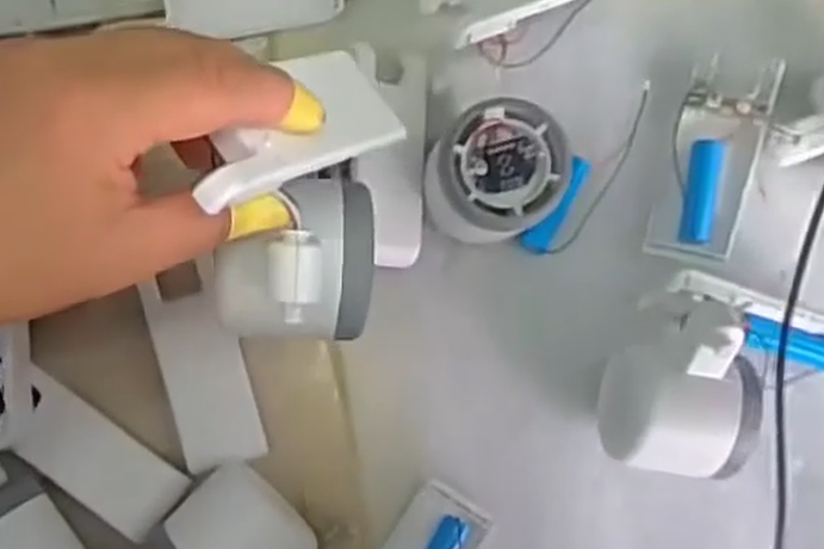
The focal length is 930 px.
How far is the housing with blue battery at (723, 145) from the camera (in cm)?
44.7
